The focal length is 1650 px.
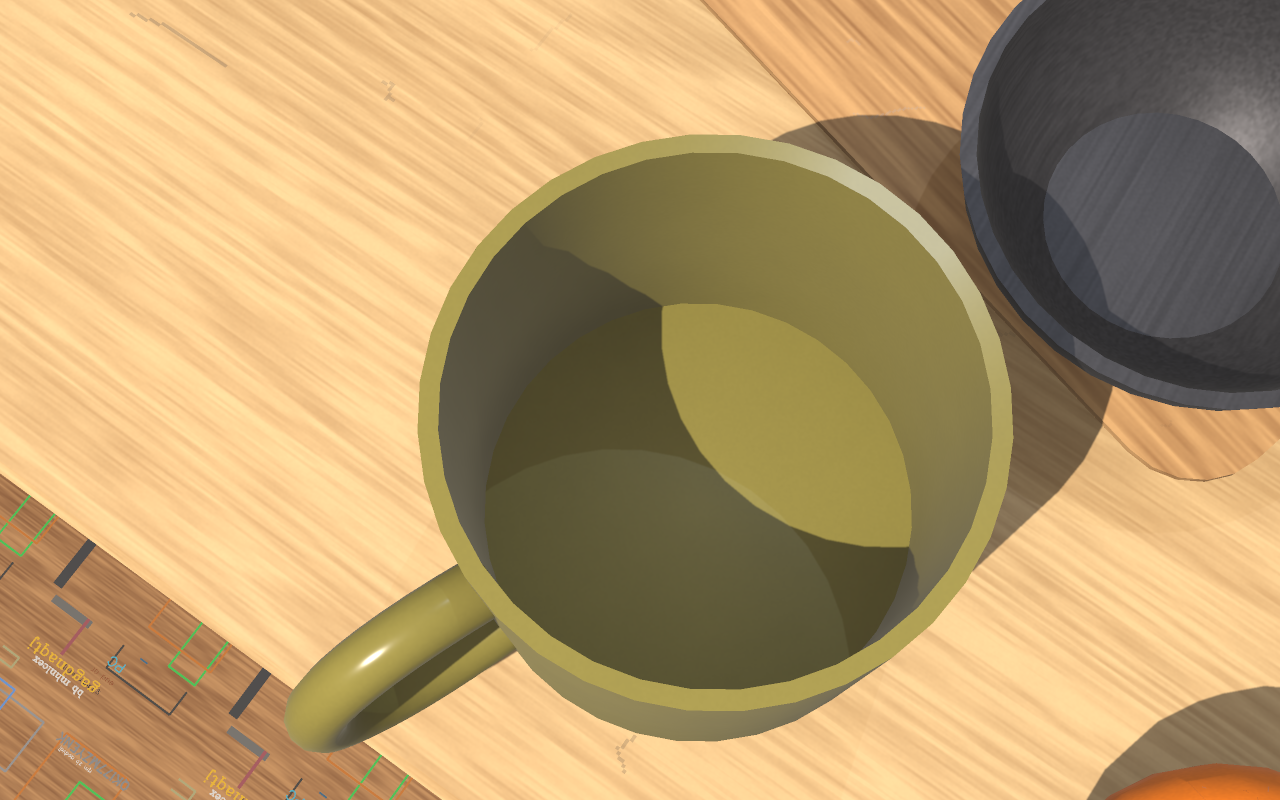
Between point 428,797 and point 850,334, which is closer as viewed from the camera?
point 850,334

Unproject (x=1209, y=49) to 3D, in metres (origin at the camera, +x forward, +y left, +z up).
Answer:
(0.323, -0.111, 0.069)

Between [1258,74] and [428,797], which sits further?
[428,797]

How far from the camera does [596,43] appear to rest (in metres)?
0.340

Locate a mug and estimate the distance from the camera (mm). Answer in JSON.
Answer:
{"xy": [690, 449], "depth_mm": 314}

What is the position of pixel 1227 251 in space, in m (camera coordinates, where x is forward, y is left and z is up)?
(0.323, -0.115, 0.029)

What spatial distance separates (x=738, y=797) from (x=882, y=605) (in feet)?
0.145

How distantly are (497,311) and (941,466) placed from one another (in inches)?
3.14

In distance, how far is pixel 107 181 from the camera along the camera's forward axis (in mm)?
333

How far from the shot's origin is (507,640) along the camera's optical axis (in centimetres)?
28.7

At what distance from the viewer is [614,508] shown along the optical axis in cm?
31.1

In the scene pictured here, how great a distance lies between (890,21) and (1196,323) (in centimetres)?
8.7

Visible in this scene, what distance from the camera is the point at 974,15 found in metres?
0.340

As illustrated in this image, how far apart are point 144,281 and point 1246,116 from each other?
0.221m

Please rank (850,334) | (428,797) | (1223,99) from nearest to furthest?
(850,334) → (1223,99) → (428,797)

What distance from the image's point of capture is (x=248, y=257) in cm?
32.9

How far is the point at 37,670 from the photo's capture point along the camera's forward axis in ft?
3.972

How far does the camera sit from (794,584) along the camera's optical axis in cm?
30.8
